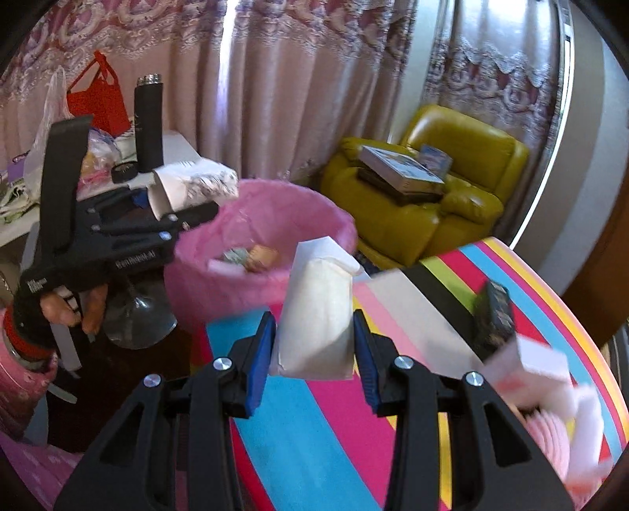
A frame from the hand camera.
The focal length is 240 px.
**From the camera's point of view, which is nearer: the spot at (333, 235) or the spot at (160, 125)?
(1) the spot at (333, 235) (2) the spot at (160, 125)**
(1) the spot at (333, 235)

**Distance of the spot at (139, 344) relative to the spot at (160, 125)?
(1) 61 cm (2) 88 cm**
(2) 88 cm

**does the spot at (244, 231) exceed 20 cm in distance from the camera
(1) No (2) Yes**
(2) Yes

**The spot at (345, 166) further away than the spot at (374, 436)?
(1) Yes (2) No**
(1) Yes

**Who is nearer to the camera, the spot at (364, 352) or the spot at (139, 344)?
(1) the spot at (139, 344) (2) the spot at (364, 352)**
(2) the spot at (364, 352)

**Estimate the distance that separates the spot at (345, 166) and the spot at (364, 352).
(1) 27 cm (2) 13 cm (3) 124 cm (4) 58 cm**
(3) 124 cm

**need distance the spot at (244, 231) to the spot at (374, 436)
(1) 73 cm (2) 37 cm**
(2) 37 cm

